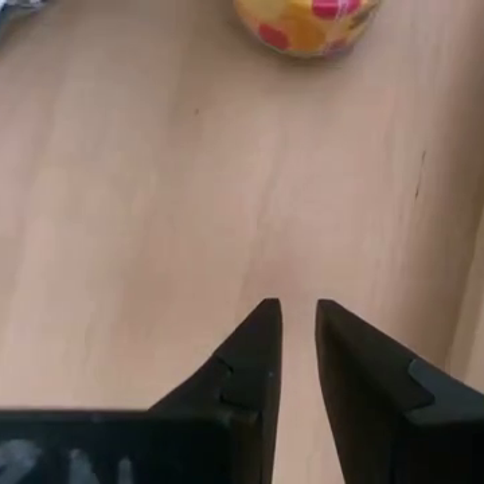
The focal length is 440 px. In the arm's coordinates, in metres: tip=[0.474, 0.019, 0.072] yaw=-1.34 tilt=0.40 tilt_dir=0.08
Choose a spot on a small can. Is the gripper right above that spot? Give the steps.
Small can: pixel (305, 27)
Going straight down, the gripper lands at: (269, 291)
Offset right in the picture ≈ 0.009 m
Offset up in the picture ≈ 0.094 m
Picture right, in the arm's axes = (cos(yaw), sin(yaw)) = (cos(-1.34), sin(-1.34)) = (0.229, -0.973)
Picture up, in the arm's axes = (-sin(yaw), cos(yaw)) = (0.973, 0.229)
Move = offset right × picture right + offset up × picture up = 0.009 × (0.229, -0.973) + 0.094 × (0.973, 0.229) = (0.094, 0.013) m
Target = tip + move = (0.474, 0.019) + (0.094, 0.013) = (0.568, 0.032) m
Distance to move = √(0.094² + 0.013²) = 0.095 m
Lined up (within 0.02 m)? 0.095 ≥ 0.02, so no
